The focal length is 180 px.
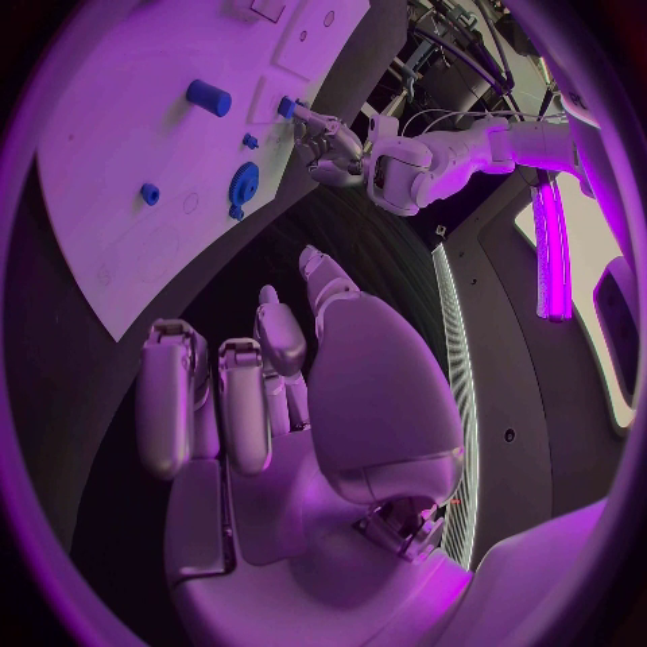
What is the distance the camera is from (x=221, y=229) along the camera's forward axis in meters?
0.27

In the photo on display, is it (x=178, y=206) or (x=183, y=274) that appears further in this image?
(x=183, y=274)

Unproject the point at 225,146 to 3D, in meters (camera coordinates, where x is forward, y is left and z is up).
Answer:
(0.163, 0.112, 0.172)

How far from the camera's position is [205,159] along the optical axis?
15.0cm

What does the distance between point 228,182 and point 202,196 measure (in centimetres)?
4.7

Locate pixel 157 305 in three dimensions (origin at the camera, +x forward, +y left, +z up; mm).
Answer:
(203, 236, 21)

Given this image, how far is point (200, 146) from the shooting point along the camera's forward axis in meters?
0.13

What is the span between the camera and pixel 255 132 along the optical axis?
18.9cm

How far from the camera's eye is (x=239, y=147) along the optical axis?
0.605 feet

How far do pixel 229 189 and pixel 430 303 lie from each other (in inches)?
90.42

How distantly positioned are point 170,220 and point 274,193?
0.28 meters

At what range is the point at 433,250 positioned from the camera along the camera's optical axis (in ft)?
9.86

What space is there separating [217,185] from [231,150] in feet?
0.14

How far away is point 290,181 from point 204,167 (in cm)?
30.9

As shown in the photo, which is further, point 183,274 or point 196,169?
point 183,274

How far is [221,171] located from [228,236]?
5.31 inches

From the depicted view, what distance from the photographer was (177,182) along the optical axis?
134 mm

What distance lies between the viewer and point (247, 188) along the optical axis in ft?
0.78

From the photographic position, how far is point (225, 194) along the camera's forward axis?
226 millimetres

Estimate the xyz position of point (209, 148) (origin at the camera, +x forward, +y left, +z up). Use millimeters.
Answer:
(144, 121, 155)
